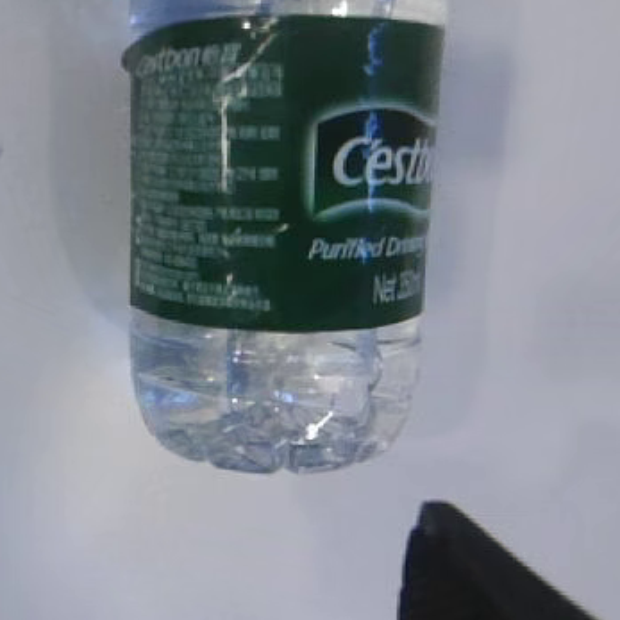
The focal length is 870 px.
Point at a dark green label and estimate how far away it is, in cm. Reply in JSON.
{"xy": [283, 131], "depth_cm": 14.9}
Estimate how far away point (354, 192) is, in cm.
15.3
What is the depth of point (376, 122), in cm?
15.2
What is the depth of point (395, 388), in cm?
17.1
